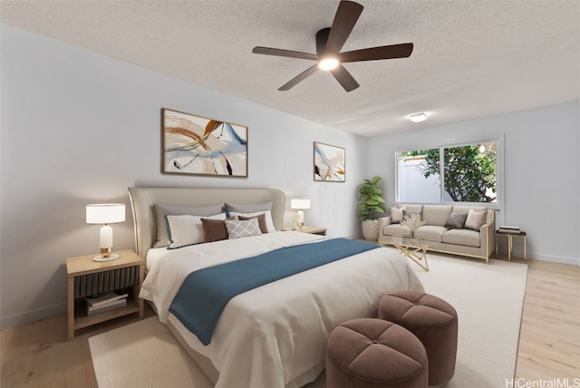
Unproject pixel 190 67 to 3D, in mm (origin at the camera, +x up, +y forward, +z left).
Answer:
(1514, 3025, 1189)

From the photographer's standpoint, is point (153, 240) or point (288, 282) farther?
point (153, 240)

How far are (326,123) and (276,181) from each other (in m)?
1.87

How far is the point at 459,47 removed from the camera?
2.57 metres

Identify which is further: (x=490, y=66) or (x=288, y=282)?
(x=490, y=66)

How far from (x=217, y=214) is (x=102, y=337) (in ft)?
5.28

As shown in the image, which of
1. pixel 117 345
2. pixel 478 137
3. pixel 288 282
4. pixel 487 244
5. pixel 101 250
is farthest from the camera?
pixel 478 137

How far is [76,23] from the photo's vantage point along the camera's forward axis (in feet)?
7.39

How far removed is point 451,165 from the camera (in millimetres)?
5547

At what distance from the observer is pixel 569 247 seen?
4.15 m

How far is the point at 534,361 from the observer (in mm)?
1846

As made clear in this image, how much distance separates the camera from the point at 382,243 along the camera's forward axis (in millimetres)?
5512

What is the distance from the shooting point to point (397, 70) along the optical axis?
9.97 feet

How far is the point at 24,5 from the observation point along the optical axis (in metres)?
2.05

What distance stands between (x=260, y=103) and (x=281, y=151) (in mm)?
911

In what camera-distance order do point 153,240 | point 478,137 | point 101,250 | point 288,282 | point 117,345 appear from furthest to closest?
point 478,137
point 153,240
point 101,250
point 117,345
point 288,282

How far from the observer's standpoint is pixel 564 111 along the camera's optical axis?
416 cm

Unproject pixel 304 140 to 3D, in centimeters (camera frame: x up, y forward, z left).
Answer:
(109, 512, -30)

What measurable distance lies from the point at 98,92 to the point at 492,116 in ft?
20.9

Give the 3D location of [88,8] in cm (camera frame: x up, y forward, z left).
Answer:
(152, 207, 165)

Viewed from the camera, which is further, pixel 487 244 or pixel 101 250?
pixel 487 244

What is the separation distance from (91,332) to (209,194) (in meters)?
1.86

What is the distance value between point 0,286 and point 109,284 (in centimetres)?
92
